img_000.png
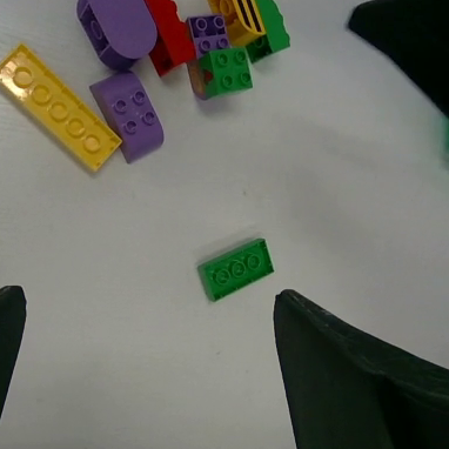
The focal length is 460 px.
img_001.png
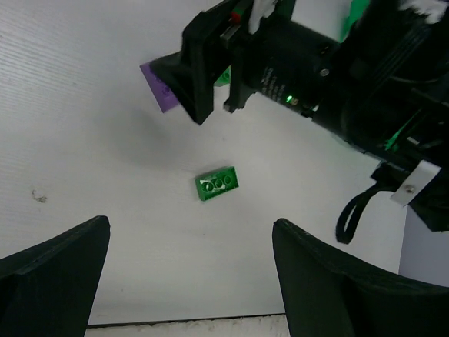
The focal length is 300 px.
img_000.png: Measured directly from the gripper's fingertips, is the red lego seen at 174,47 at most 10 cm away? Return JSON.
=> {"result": false}
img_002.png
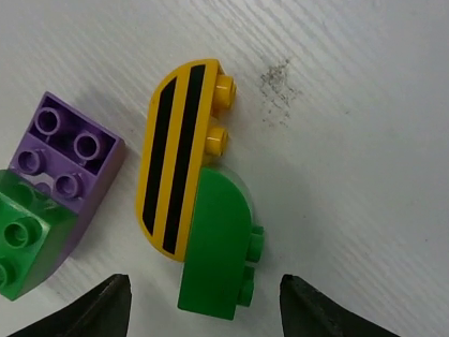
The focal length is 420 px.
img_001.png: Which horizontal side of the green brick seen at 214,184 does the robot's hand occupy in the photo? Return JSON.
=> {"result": "left"}
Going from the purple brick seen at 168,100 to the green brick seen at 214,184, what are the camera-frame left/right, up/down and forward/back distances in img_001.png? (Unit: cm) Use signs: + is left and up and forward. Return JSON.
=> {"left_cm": -5.9, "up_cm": -10.2, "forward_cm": 4.9}
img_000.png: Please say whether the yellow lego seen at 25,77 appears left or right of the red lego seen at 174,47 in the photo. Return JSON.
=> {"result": "left"}
